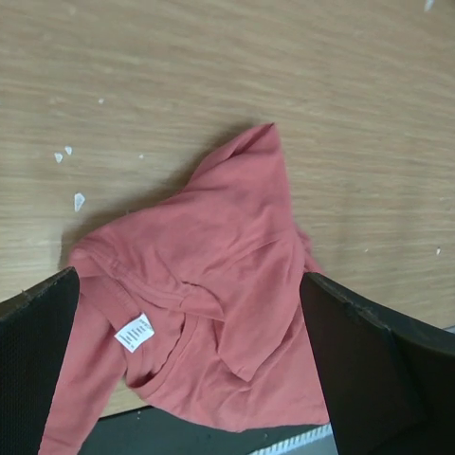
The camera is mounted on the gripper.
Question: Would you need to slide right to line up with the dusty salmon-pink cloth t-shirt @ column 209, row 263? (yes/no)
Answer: Yes

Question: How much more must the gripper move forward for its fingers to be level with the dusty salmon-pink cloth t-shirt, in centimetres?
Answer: Roughly 11.9 cm ahead of the tips.

